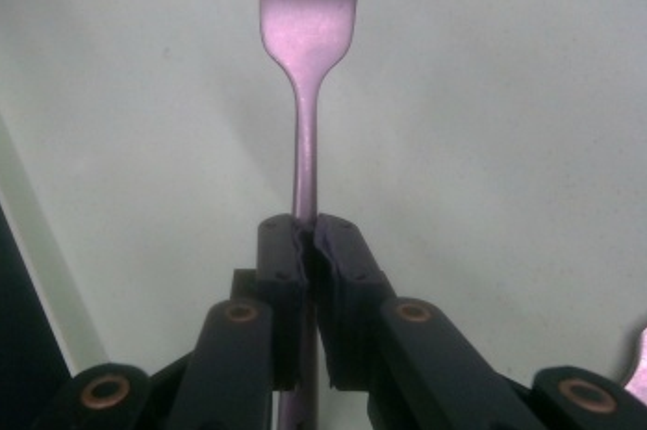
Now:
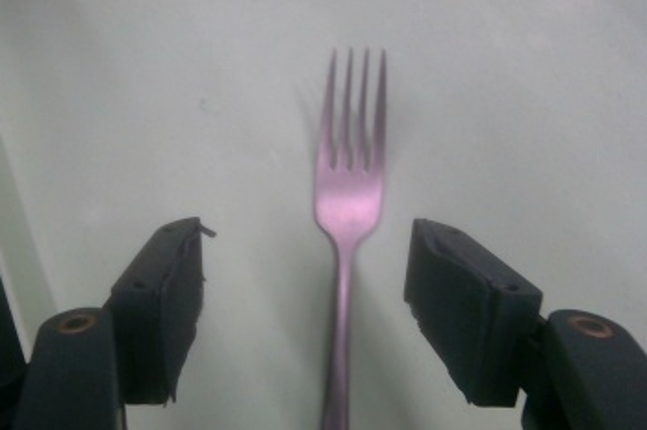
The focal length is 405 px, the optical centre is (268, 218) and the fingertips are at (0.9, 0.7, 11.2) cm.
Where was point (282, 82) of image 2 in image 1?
[236, 19]
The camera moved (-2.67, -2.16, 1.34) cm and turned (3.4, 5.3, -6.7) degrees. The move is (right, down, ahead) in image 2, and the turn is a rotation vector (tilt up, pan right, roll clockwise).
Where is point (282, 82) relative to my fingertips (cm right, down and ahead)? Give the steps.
Match in image 1: (236, 19)
Lens distortion: small
With the camera's turn undone = (236, 19) rotated by (-3.4, -5.3, 6.7) degrees = (221, 42)
Parallax in x = 221 - 282 = -61 px
Pixels from centre = 221 - 268 = -47 px
Depth = (focal length * move right - pixels from centre * move ahead) / parallax = (405 * (-2.67) - (-47) * 1.34) / (-61) = (-1081.35 - (-62.98)) / (-61) = -1018.37 / (-61) = 16.7 cm
Right of the camera = (x - centre x) * depth / focal length = (282 - 268) * 16.7 / 405 = 0.6 cm
Down from the camera = (y - centre y) * depth / focal length = (82 - 218) * 16.7 / 405 = -5.6 cm
From the fingertips = (right, down, depth) - fingertips = (0.6, -5.6, 16.7) - (0.9, 0.7, 11.2) = (-0.3, -6.3, 5.5) cm
Between the fingers? no
